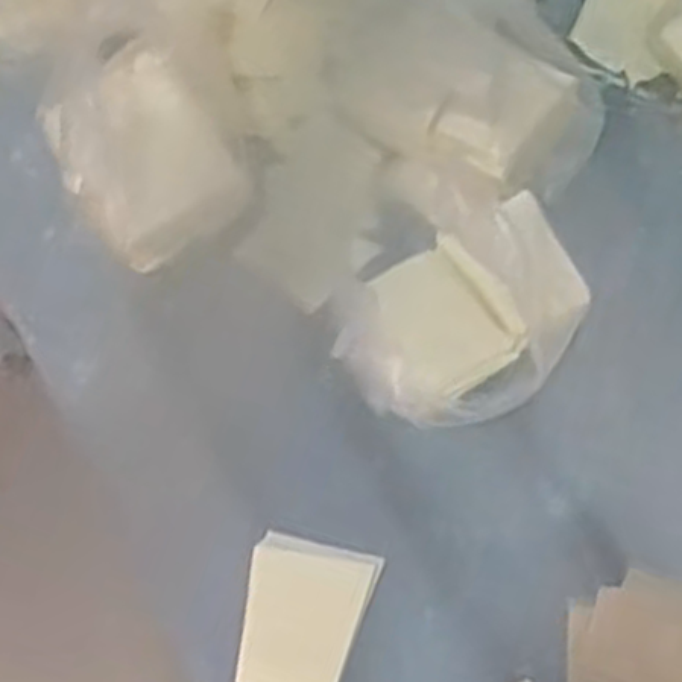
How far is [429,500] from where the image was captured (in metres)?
0.807

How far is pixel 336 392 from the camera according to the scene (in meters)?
0.857

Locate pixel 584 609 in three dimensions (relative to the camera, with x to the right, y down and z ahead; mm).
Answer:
(169, 186, 759)

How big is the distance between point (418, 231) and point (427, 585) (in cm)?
28.1

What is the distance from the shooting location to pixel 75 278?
2.986 feet

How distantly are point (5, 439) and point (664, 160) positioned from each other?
1228 mm

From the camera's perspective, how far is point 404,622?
2.524 ft

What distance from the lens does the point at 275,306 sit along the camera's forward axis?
2.909 ft

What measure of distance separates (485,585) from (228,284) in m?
0.310

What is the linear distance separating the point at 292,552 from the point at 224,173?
309 mm

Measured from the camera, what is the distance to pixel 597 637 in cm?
75.1

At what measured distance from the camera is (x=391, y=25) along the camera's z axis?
94.4 centimetres

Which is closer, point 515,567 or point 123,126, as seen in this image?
point 515,567

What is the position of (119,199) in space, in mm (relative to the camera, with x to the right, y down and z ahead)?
(-170, -105, 891)

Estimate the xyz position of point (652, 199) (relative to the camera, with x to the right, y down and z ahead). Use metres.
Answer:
(0.254, -0.112, 0.946)

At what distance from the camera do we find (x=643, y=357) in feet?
2.825

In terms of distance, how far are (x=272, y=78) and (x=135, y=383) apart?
0.939ft

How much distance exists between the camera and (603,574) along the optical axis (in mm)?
773

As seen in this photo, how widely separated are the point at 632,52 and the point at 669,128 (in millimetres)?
75
